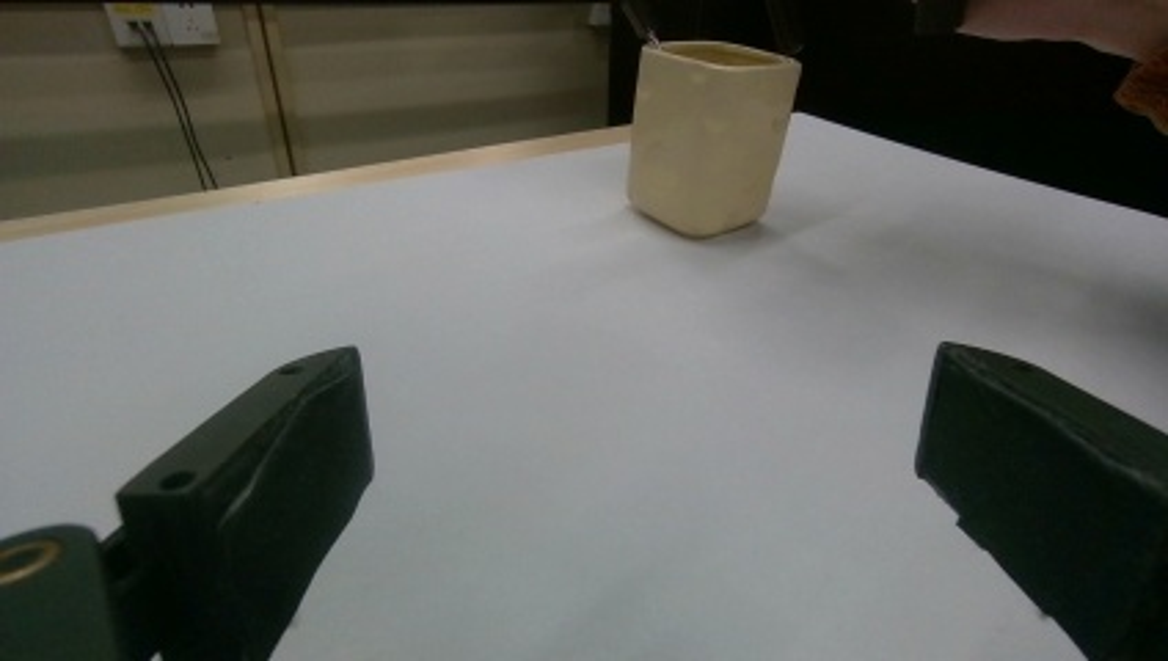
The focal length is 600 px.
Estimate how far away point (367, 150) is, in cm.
152.9
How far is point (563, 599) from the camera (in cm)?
18.2
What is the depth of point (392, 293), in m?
0.319
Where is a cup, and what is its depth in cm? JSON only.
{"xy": [712, 133], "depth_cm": 35.3}
